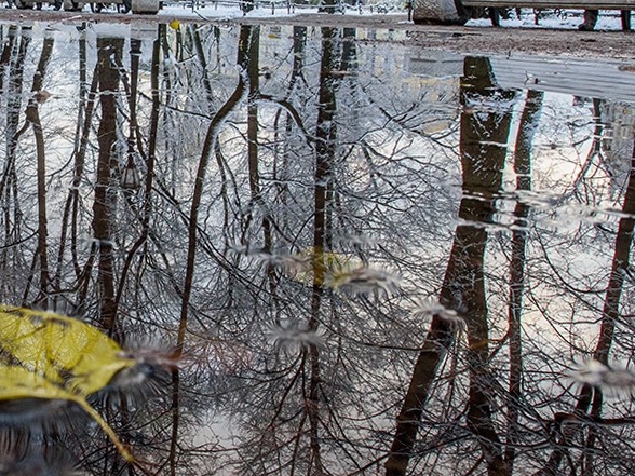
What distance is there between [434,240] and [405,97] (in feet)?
9.85

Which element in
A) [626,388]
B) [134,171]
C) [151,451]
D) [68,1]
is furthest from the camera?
[68,1]

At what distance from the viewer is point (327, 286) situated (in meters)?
1.80

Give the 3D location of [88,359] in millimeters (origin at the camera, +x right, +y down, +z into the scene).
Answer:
(-429, 227, 1363)

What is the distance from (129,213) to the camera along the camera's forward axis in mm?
2300

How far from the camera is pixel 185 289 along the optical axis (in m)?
1.74

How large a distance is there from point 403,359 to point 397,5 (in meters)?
47.4

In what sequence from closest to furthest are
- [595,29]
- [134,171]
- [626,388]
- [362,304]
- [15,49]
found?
1. [626,388]
2. [362,304]
3. [134,171]
4. [15,49]
5. [595,29]

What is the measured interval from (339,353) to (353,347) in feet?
0.13

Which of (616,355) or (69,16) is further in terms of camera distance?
(69,16)

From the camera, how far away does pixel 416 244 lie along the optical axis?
2.11 meters

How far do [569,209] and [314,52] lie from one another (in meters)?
6.74

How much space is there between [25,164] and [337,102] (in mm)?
2353

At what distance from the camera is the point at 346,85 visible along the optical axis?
557 cm

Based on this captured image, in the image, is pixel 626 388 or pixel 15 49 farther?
pixel 15 49

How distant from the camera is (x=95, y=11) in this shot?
1982 cm

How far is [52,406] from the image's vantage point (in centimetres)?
119

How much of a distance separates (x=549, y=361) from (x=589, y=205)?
119cm

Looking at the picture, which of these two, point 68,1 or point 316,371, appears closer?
point 316,371

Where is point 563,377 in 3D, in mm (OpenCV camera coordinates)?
(471, 265, 1432)

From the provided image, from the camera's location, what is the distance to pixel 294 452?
1201 millimetres

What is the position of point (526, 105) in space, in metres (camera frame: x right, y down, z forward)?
(1.34, -0.85, 4.62)

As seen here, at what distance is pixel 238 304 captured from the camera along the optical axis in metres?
1.69
